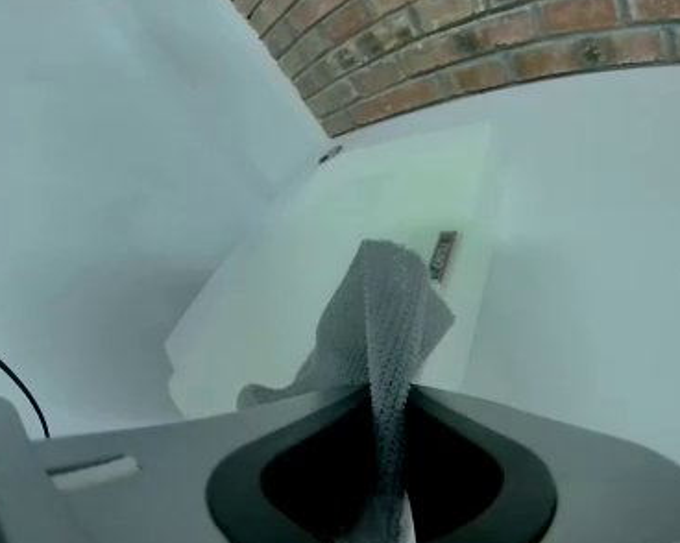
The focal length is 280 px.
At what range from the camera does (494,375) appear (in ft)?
0.534

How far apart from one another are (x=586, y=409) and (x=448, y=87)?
50.4cm

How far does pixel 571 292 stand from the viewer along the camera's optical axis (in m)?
0.153

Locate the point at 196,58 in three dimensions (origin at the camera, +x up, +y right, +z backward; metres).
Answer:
(0.436, -0.322, -0.478)

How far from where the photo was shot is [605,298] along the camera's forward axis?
135mm

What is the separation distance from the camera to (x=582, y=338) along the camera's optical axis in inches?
5.30

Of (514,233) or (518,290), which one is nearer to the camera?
(518,290)

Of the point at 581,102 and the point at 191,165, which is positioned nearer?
the point at 581,102

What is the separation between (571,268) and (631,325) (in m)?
0.060

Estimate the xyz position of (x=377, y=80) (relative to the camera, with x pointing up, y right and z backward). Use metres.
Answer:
(0.374, 0.062, -0.470)

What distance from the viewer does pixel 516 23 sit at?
0.251 m

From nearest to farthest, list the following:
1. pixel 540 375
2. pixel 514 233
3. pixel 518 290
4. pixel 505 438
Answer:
pixel 505 438 → pixel 540 375 → pixel 518 290 → pixel 514 233

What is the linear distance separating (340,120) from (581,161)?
54.9cm

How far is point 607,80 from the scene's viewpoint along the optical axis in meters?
0.212

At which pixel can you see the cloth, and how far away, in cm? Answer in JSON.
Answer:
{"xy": [379, 340], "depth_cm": 9.9}

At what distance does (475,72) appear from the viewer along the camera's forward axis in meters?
0.352

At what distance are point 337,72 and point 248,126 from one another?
0.744 feet

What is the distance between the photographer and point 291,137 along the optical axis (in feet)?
2.099
